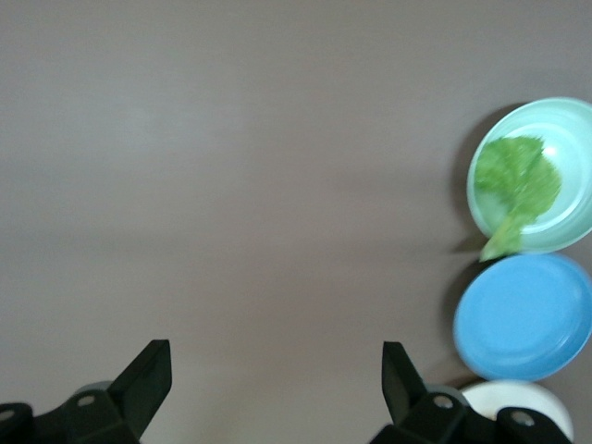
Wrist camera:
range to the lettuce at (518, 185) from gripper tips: 17 inches.
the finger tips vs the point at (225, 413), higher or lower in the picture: Higher.
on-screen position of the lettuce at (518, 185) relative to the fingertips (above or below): Above.
